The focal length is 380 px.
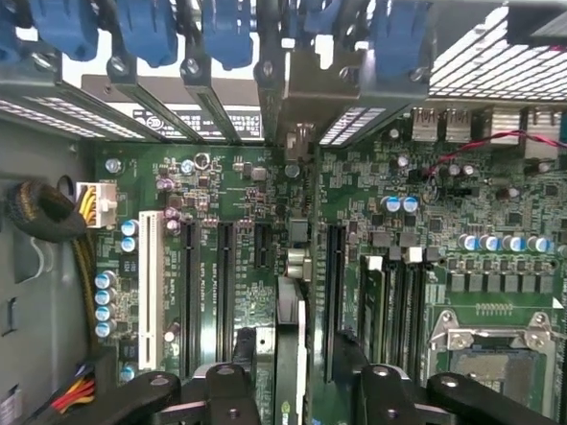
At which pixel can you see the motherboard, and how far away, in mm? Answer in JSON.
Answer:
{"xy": [472, 209], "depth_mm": 216}

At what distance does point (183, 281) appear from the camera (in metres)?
0.211

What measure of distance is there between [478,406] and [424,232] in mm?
139

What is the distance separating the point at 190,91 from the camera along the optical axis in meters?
0.113

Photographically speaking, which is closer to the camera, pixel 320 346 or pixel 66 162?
pixel 66 162

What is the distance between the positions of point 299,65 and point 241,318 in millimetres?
153

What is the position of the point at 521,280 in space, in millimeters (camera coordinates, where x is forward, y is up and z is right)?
(215, -39, 136)

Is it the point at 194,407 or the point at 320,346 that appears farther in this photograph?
the point at 320,346

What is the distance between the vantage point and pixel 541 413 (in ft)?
0.723

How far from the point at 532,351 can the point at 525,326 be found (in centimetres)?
1.5

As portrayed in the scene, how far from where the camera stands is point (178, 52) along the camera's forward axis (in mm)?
99

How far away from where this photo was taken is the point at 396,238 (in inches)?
8.46

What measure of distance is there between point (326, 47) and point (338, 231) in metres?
0.124

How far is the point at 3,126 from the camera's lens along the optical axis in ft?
0.483

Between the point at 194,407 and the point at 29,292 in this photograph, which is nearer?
the point at 194,407

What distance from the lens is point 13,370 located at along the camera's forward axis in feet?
0.514

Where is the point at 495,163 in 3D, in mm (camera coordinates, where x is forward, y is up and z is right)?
(215, 28, 120)

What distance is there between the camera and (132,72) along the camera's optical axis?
10.3 centimetres
